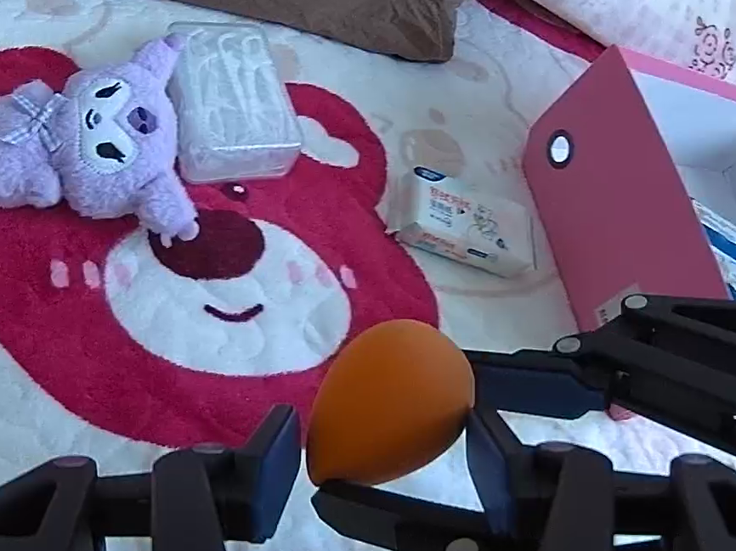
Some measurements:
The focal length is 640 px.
Which vertical edge of the frame is the closest one to the pink open box @ x=612, y=191, left or right?

right

Which image half, right or left, should the arm drop a lid in so it is on the other side from the purple plush?

right

Taking error as where the robot ended minus where it should be, in image x increasing rightward: if it should be at the orange egg-shaped sponge but ended at the purple plush, is the error positive or negative?

negative

In a depth map from this camera where larger values mean farther, would the purple plush have a smaller value than the orange egg-shaped sponge?

no

If someone said the orange egg-shaped sponge is nearer the camera than the purple plush, would they be wrong or right?

right

